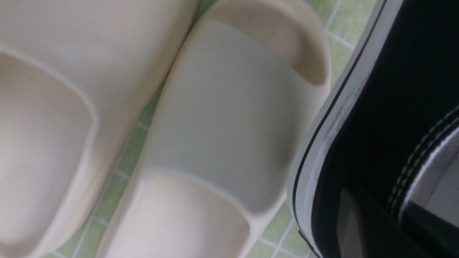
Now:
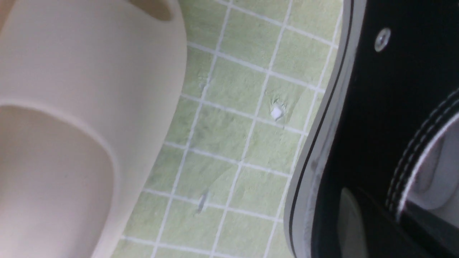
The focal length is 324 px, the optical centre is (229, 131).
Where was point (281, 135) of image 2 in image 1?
hidden
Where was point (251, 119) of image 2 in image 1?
hidden
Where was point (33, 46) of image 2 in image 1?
[190, 117]
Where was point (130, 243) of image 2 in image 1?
out of view
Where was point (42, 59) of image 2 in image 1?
[198, 132]
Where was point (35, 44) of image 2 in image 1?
[192, 115]
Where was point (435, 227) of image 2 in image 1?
on the gripper
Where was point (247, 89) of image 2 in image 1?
hidden
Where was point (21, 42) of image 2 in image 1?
[179, 110]
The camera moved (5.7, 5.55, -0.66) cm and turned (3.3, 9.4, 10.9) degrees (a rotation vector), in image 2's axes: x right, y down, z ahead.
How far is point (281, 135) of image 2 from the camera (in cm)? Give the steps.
Match in image 1: hidden, so can't triangulate
Depth ≈ 29.6 cm
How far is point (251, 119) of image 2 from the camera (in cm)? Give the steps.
Match in image 1: hidden, so can't triangulate
Depth ≈ 28.8 cm
